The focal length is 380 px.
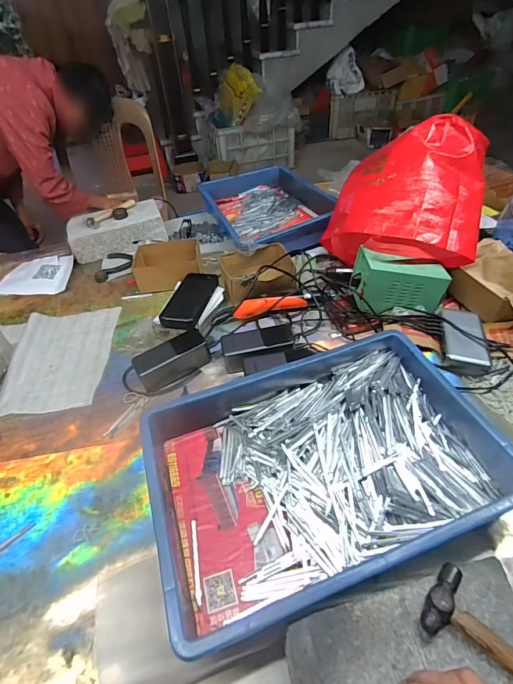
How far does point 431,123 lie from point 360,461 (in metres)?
0.68

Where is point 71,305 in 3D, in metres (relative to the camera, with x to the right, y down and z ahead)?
(-0.421, -0.086, 0.870)

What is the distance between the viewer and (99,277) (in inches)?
37.02

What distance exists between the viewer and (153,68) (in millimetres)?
2158

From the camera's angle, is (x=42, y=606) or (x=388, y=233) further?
(x=388, y=233)

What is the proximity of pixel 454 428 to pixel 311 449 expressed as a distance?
0.21 metres

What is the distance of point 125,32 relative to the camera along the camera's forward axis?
6.510 ft

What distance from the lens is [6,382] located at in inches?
28.32

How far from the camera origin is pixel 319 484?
52.1 cm

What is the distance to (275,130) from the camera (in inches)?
89.25

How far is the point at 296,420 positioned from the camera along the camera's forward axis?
23.07 inches

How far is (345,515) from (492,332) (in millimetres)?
475

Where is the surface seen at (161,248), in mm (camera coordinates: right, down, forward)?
(-221, -222, 883)

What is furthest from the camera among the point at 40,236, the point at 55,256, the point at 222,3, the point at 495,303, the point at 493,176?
the point at 222,3

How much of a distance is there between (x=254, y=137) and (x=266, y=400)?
213.2 cm

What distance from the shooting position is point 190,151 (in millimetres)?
2464

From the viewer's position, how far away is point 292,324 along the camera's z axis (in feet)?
2.52

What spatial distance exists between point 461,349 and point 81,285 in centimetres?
83.6

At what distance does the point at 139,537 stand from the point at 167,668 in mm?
138

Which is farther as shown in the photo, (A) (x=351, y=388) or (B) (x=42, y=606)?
(A) (x=351, y=388)

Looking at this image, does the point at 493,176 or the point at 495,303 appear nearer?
the point at 495,303

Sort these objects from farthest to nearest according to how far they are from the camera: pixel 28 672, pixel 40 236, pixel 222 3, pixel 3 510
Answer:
pixel 222 3 → pixel 40 236 → pixel 3 510 → pixel 28 672

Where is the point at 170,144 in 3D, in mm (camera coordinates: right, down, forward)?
(-578, -1335, 2472)
